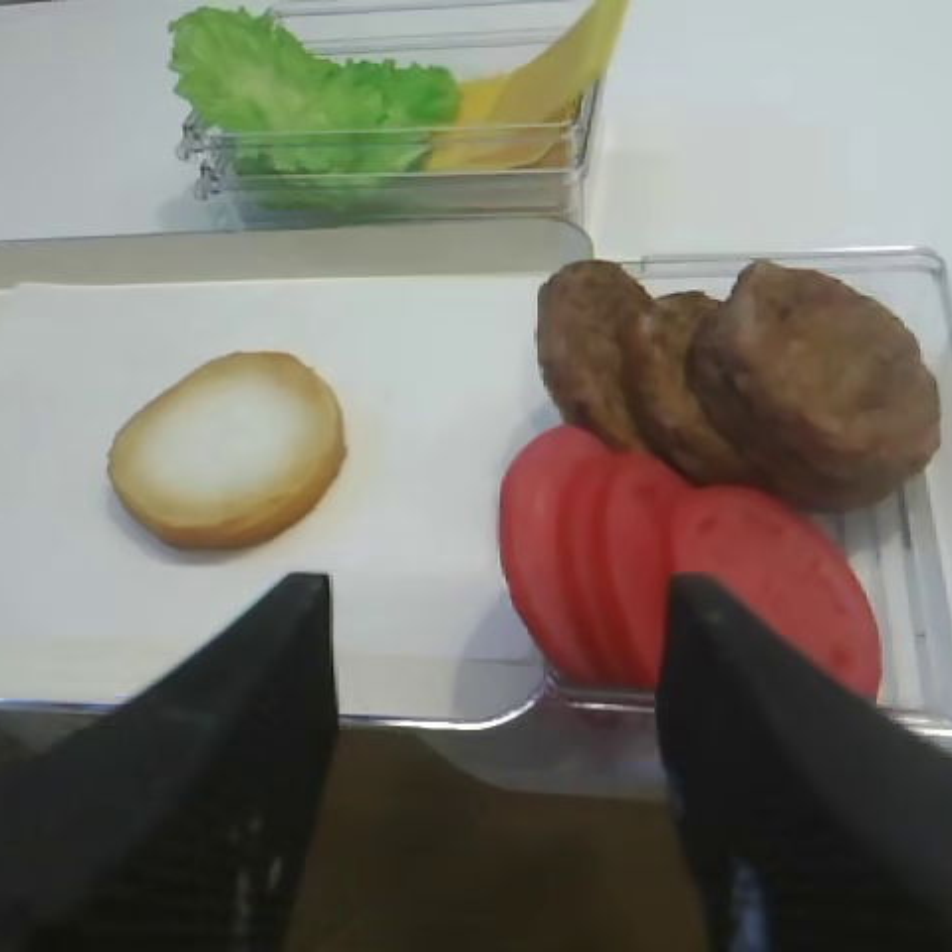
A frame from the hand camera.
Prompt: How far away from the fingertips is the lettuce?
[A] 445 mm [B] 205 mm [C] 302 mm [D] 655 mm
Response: [A]

